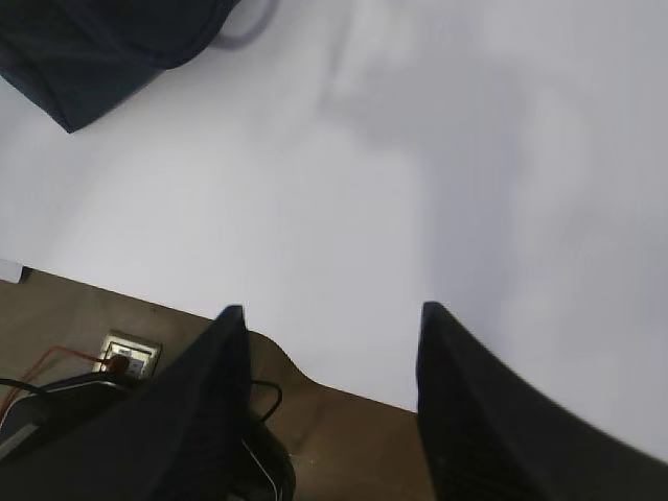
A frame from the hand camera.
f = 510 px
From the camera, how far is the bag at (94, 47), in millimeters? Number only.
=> 395
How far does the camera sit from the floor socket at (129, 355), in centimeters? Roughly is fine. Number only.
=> 124
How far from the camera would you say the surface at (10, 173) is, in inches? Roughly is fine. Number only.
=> 18
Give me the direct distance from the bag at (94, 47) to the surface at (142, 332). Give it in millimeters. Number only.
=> 963
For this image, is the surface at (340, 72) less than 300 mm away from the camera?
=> no
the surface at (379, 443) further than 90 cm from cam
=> yes
